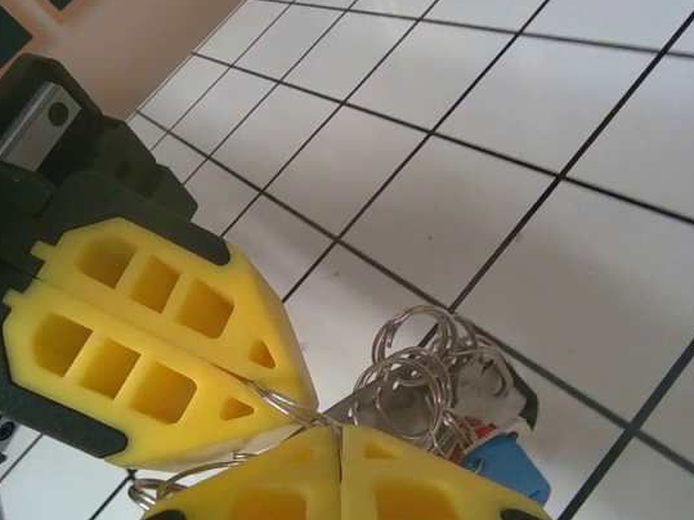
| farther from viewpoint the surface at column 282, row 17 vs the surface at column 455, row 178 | surface at column 282, row 17 |
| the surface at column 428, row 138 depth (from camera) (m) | 0.36 |
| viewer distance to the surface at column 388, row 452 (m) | 0.08 |
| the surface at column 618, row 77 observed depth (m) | 0.31 |
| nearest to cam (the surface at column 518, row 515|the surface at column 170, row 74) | surface at column 518, row 515 |
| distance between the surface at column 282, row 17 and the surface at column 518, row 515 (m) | 0.59 |
